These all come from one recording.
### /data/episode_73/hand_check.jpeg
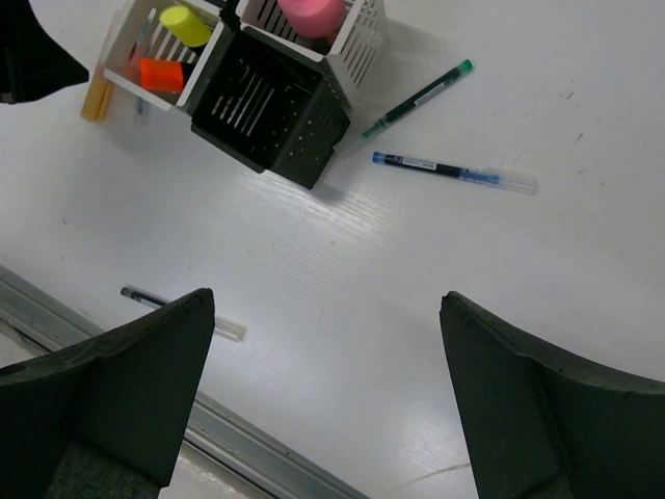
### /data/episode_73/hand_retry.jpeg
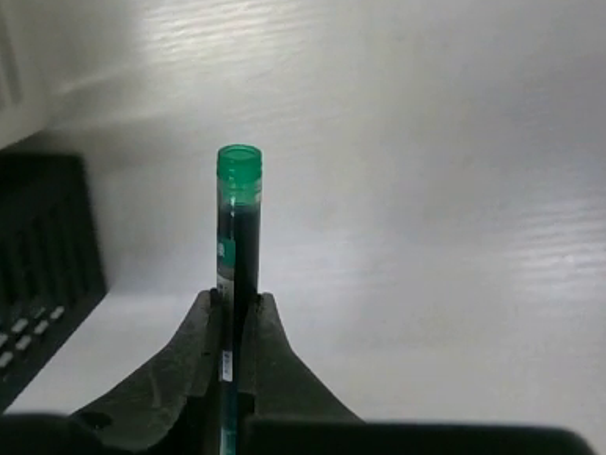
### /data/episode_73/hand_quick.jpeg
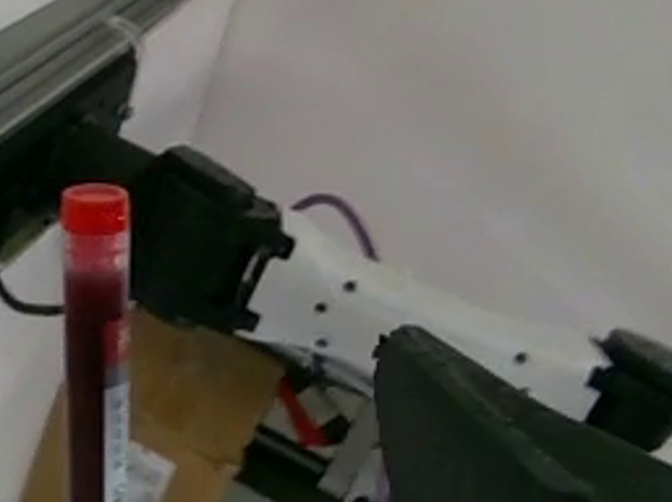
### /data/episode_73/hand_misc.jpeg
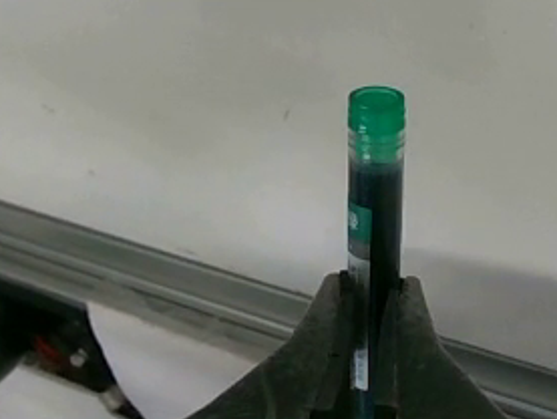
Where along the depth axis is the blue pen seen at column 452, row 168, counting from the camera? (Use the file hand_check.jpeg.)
Depth: 35.6 cm.
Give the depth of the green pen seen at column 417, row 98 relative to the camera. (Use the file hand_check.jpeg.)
36.4 cm from the camera.
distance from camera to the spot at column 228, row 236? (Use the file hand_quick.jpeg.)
The spot at column 228, row 236 sits about 54.1 cm away.
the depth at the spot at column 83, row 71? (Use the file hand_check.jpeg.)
I'd say 38.6 cm.
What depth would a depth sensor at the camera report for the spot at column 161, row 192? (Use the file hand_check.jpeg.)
Depth: 42.3 cm.
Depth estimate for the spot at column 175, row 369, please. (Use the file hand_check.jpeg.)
The depth is 11.5 cm.
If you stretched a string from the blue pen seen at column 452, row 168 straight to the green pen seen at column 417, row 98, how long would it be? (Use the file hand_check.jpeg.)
~7.2 cm
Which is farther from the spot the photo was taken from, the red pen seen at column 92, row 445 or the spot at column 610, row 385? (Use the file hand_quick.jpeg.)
The spot at column 610, row 385 is farther.
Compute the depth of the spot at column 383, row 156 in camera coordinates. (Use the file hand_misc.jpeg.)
I'd say 12.7 cm.
